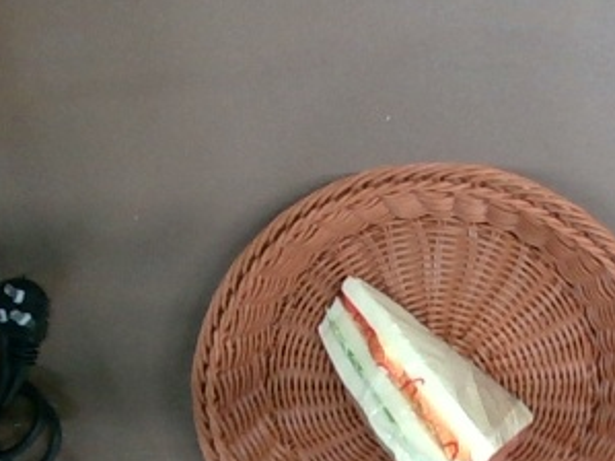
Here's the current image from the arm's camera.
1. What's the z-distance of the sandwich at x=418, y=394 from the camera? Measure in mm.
430 mm.
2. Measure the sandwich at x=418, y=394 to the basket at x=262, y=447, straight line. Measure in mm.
140 mm.
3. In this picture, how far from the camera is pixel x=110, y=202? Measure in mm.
532 mm.
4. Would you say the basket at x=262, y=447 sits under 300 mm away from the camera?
No.
